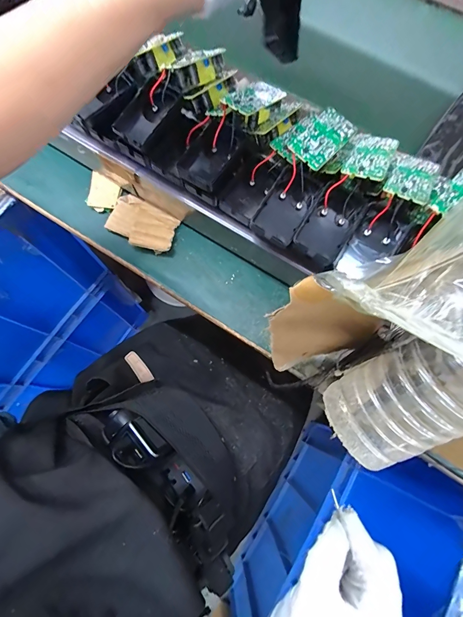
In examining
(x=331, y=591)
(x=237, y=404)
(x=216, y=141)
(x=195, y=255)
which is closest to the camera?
(x=331, y=591)

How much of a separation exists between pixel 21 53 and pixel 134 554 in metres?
0.373

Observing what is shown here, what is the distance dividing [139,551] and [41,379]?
1.980 feet

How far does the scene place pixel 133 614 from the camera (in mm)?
265

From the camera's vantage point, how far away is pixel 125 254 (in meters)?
0.431

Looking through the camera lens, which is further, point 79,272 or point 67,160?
point 79,272

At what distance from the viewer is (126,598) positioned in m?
0.258

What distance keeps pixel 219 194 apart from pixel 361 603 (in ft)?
1.118

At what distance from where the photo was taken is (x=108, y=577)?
240 millimetres

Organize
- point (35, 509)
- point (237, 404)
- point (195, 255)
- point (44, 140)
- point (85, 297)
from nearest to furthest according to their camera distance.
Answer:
point (35, 509), point (44, 140), point (195, 255), point (237, 404), point (85, 297)

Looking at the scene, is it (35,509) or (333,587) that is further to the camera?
(333,587)

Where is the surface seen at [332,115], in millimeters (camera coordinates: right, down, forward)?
(96, -183, 291)

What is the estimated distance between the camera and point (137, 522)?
0.248 meters

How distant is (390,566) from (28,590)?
242 mm

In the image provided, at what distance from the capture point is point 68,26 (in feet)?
0.628

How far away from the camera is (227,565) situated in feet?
1.161

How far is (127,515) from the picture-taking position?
239 mm

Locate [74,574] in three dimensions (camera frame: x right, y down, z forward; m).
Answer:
(-0.110, 0.187, 0.215)

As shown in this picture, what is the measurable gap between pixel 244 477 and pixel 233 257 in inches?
12.88

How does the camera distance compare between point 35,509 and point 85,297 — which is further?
point 85,297

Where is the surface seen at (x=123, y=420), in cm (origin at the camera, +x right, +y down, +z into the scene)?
(-12.7, 13.2, 36.3)

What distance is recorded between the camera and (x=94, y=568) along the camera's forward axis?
0.228m

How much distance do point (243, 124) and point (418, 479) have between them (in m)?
0.534
